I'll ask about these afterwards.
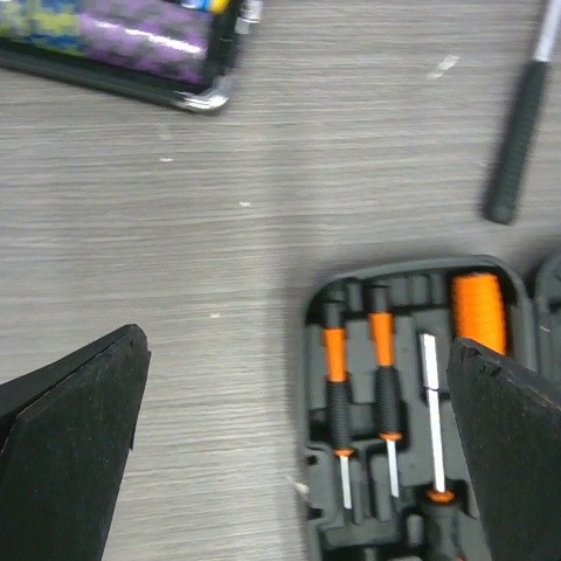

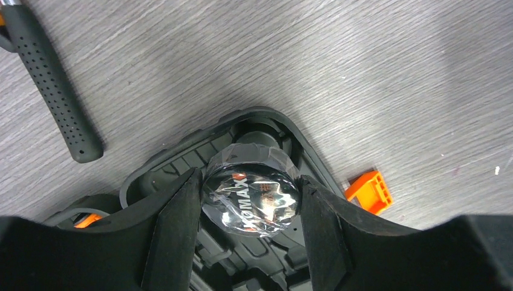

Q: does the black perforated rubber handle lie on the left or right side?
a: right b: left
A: b
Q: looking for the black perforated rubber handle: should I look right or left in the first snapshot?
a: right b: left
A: a
